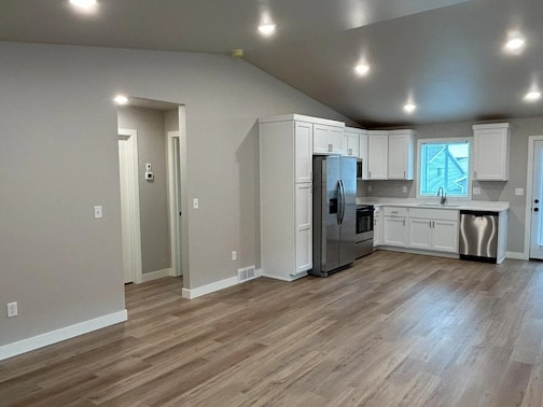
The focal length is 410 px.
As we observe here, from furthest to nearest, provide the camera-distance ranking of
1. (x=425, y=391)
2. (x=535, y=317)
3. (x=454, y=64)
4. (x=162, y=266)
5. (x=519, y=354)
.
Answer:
(x=162, y=266), (x=454, y=64), (x=535, y=317), (x=519, y=354), (x=425, y=391)

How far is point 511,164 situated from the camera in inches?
271

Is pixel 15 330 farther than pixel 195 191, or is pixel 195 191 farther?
pixel 195 191

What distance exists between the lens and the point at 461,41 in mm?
4310

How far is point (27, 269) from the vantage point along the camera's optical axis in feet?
11.7

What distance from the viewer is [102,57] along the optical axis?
13.3ft

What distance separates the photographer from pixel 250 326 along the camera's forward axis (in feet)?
13.3

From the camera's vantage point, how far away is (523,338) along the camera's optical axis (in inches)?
144

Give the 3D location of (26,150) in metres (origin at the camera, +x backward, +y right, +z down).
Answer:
(-3.54, -2.07, -0.45)

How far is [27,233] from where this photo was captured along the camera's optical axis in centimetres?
355

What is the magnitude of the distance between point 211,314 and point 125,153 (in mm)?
2585

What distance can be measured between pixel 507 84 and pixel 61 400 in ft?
19.8

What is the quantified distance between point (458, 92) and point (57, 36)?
5.12 meters

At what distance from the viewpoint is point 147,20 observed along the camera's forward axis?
3.20 metres

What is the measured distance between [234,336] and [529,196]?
18.6 ft

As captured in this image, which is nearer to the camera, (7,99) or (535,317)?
(7,99)

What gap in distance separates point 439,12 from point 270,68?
101 inches

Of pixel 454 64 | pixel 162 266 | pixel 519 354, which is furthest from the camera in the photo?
pixel 162 266

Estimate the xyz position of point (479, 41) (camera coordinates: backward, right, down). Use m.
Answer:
(-4.25, 2.20, -1.71)

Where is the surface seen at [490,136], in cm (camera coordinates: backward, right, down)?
(-685, 374, -115)

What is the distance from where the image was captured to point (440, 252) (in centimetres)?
719

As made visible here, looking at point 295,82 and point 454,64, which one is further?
point 295,82

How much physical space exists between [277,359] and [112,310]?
1868 mm
